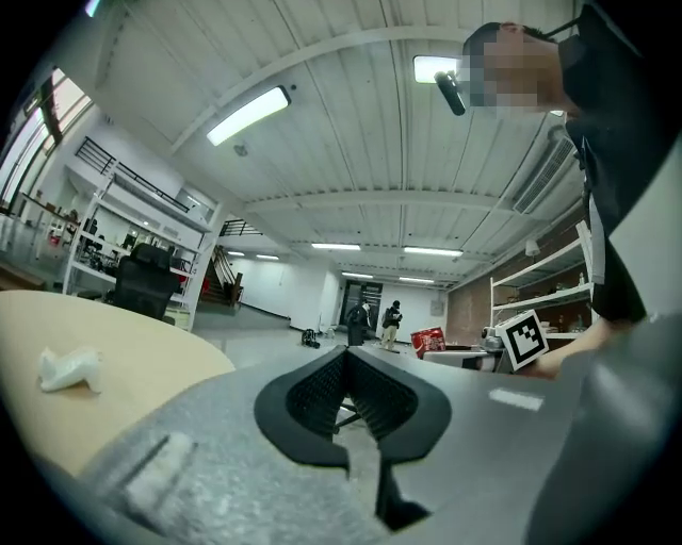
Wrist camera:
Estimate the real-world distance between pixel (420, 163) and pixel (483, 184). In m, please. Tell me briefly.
About 0.95 meters apart.
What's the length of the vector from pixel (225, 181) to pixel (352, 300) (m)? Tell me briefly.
Around 4.92 meters.
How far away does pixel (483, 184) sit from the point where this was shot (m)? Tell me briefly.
It's 1.62 meters away.
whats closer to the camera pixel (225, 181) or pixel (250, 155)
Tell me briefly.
The closer one is pixel (250, 155).
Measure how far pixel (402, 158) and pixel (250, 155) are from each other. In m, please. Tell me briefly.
That's roughly 2.14 meters.
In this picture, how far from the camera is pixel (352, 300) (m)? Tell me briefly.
5.56 meters or so.
